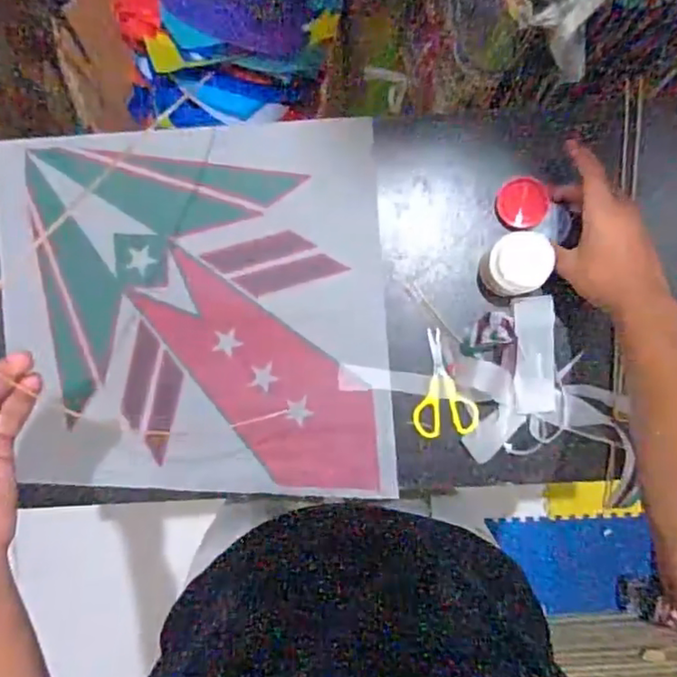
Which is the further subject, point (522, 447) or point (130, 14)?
point (130, 14)

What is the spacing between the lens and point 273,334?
0.658m

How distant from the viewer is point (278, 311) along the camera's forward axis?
658 millimetres

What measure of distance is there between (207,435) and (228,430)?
0.023 m

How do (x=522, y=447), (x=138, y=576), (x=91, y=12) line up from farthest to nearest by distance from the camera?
(x=138, y=576), (x=91, y=12), (x=522, y=447)

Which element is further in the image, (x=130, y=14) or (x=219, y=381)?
(x=130, y=14)

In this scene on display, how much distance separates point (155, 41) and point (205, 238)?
29.97 inches

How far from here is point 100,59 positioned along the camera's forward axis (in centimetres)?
118.8

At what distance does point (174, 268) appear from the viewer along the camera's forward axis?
66.1 cm

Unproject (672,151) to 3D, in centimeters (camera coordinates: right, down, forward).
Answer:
(42.6, -23.8, 78.4)

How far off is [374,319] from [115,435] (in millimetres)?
306

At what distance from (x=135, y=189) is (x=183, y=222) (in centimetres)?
6.1

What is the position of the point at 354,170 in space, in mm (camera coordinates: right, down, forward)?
(17, -180, 660)

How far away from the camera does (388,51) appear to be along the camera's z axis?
44.80 inches

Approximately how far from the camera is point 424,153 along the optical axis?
26.83 inches

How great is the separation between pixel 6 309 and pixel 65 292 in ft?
0.216

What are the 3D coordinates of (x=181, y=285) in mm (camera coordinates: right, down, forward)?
(-169, -57, 661)

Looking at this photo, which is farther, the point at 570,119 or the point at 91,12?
the point at 91,12

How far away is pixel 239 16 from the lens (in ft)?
3.830

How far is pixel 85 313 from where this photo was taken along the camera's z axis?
0.664m

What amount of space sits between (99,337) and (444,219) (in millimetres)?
392

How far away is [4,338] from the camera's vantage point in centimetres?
66.8

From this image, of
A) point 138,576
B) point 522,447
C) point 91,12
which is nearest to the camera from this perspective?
point 522,447
